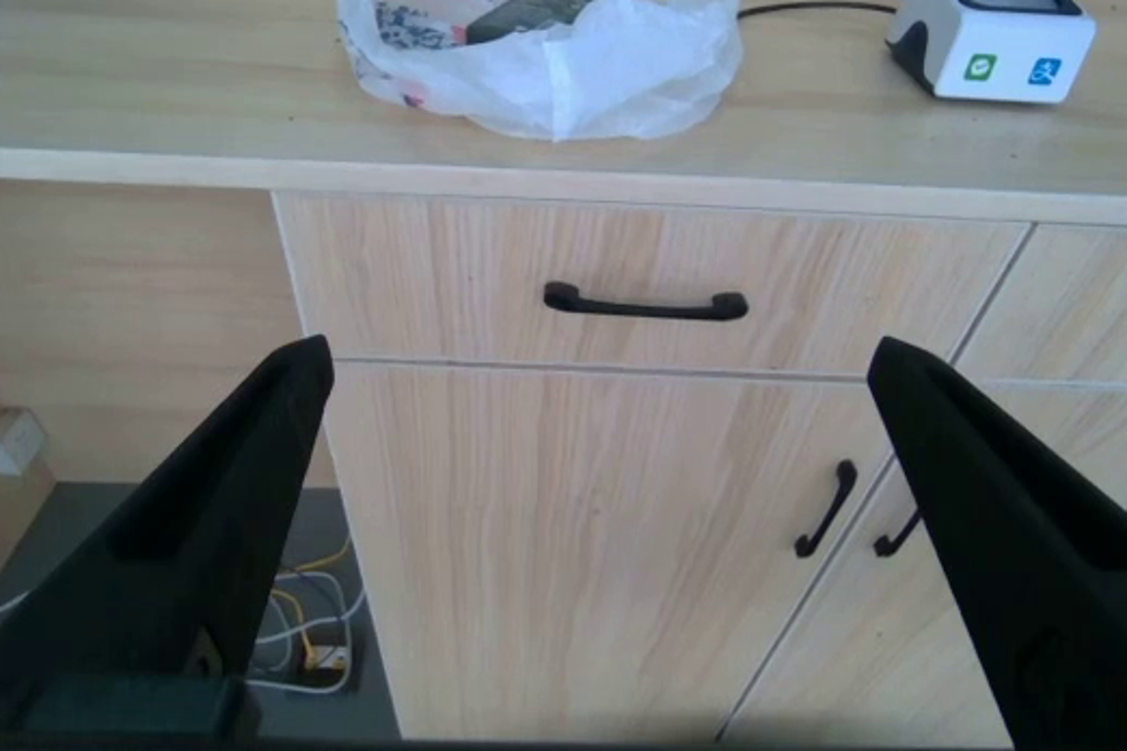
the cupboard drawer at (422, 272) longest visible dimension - 45cm
